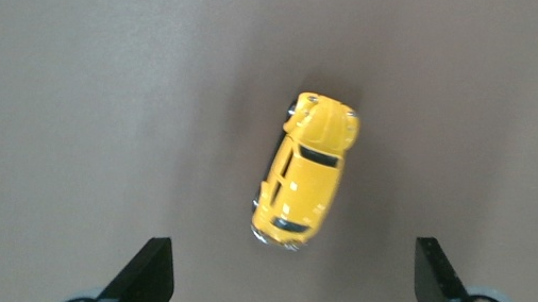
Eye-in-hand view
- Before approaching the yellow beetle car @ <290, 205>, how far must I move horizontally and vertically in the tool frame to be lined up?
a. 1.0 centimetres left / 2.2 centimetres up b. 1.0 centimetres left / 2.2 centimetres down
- b
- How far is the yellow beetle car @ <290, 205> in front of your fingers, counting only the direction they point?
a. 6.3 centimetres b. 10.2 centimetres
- b
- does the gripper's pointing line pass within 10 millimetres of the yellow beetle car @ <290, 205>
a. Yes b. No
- b
